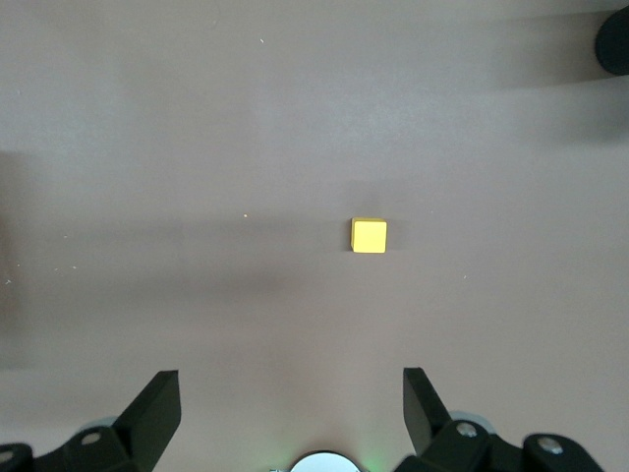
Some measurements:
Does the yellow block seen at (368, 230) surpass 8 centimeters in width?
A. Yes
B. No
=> B.
